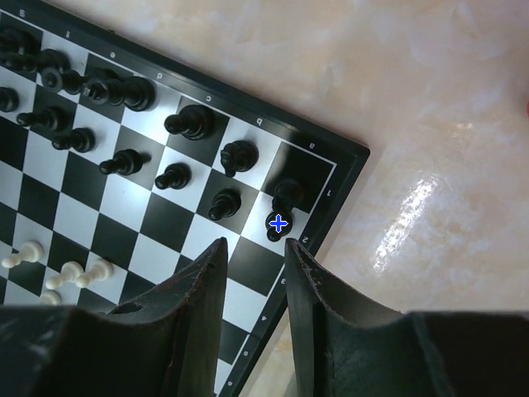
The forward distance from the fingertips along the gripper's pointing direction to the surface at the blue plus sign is 3 centimeters.
